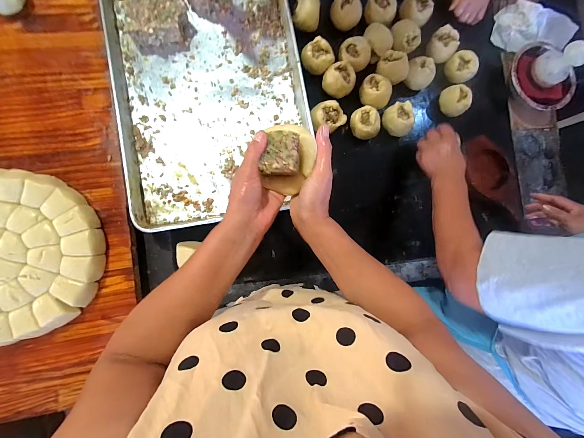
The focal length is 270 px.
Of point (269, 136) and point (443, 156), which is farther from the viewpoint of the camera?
point (443, 156)

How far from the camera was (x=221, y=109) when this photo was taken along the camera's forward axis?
0.628 metres

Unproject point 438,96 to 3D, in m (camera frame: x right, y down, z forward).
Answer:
(0.387, -0.322, 0.704)

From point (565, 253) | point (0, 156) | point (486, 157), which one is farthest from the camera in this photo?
point (486, 157)

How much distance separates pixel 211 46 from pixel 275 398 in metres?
0.721

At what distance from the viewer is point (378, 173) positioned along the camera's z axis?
26.56 inches

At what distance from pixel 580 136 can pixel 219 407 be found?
1.047 m

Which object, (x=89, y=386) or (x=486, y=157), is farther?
(x=486, y=157)

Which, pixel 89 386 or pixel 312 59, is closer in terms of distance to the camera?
pixel 89 386

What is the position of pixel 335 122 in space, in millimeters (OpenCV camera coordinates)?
(102, -225, 623)

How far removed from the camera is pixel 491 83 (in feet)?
2.411

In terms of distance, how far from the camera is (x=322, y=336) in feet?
0.889

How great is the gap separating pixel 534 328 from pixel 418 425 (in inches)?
11.58

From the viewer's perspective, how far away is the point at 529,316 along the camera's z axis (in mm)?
358

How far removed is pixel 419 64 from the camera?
2.146 feet

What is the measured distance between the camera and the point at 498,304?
15.52 inches

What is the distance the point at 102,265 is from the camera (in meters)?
0.536

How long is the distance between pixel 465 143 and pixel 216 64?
2.163 ft

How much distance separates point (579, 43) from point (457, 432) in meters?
0.900

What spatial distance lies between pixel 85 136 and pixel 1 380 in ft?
1.661

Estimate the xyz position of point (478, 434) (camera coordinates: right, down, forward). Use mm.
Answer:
(121, 140, 174)

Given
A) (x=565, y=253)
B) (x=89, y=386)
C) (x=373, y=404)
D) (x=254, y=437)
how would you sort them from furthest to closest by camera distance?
(x=565, y=253), (x=89, y=386), (x=373, y=404), (x=254, y=437)

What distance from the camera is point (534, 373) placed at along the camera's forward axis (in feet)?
1.373
